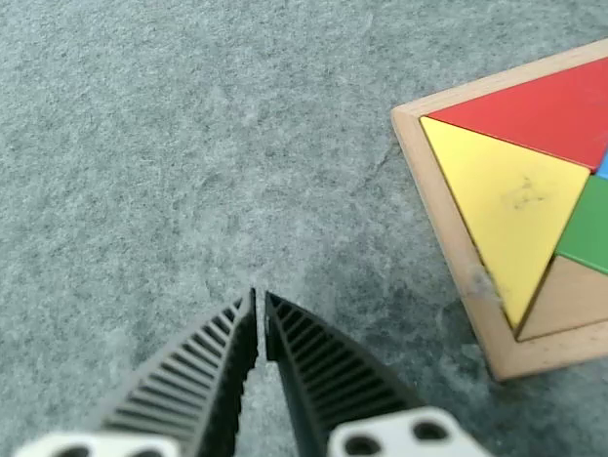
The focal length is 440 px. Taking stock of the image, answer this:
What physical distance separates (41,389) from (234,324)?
0.398 feet

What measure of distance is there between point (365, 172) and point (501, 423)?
10.1cm

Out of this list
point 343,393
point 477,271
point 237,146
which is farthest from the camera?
point 237,146

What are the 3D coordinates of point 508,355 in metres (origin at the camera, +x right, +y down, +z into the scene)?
(0.062, 0.038, 0.136)

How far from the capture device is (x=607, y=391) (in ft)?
0.438

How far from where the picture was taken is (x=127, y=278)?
0.621 feet

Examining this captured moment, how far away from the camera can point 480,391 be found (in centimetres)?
14.3

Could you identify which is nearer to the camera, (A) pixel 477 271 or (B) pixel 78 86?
(A) pixel 477 271

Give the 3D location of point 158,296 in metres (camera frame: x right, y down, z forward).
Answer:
(-0.061, 0.028, 0.184)

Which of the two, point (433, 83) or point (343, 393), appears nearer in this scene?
point (343, 393)

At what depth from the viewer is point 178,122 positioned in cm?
22.3

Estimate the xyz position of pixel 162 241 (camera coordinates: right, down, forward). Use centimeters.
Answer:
(-6.2, 0.6, 19.3)

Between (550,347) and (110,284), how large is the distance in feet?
0.545

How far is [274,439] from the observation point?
0.158 meters

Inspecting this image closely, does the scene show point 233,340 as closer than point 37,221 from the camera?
Yes

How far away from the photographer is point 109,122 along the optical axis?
228 millimetres

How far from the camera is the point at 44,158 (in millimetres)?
226

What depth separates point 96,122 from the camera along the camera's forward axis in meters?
0.229

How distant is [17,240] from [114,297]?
6.7 centimetres

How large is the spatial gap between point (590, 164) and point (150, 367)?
0.478ft

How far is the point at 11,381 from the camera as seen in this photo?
18.3cm

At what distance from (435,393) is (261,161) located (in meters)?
0.116

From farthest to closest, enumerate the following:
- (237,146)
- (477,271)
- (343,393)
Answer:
(237,146) → (477,271) → (343,393)
